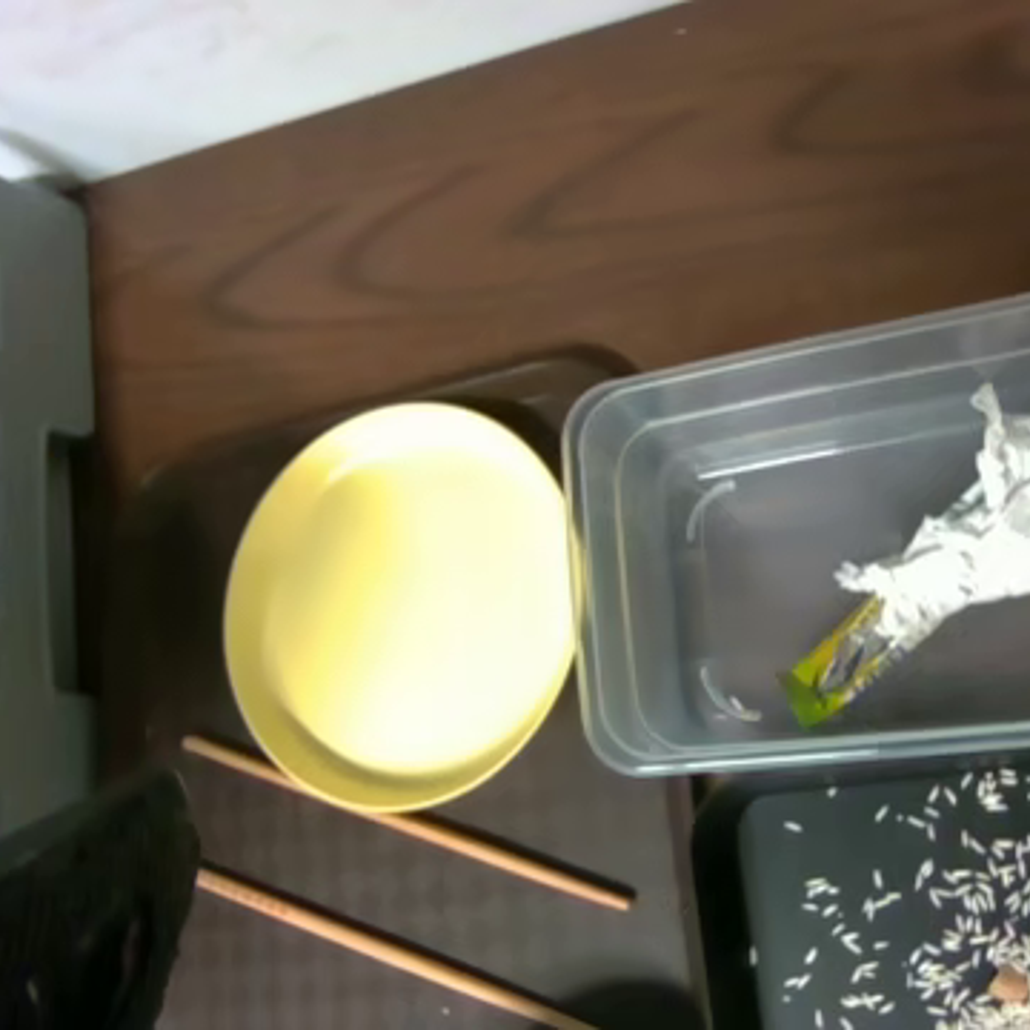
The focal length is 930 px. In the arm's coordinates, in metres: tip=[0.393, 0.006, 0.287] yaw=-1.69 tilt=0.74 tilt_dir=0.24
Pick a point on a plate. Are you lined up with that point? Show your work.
Plate: at (399, 599)
Going straight down, the gripper lands at: (872, 778)
Error right in the image ≈ -0.215 m
Error up in the image ≈ 0.079 m
Image right, in the arm's axes = (cos(yaw), sin(yaw)) = (cos(-1.69), sin(-1.69)) = (-0.119, -0.993)
Image up, in the arm's axes = (-sin(yaw), cos(yaw)) = (0.993, -0.119)
Move = error right × image right + error up × image up = -0.215 × (-0.119, -0.993) + 0.079 × (0.993, -0.119) = (0.104, 0.204) m
Target = tip + move = (0.393, 0.006) + (0.104, 0.204) = (0.497, 0.210) m
Length of the move = √(0.104² + 0.204²) = 0.229 m
Lined up (within 0.02 m)? 0.229 ≥ 0.02, so no
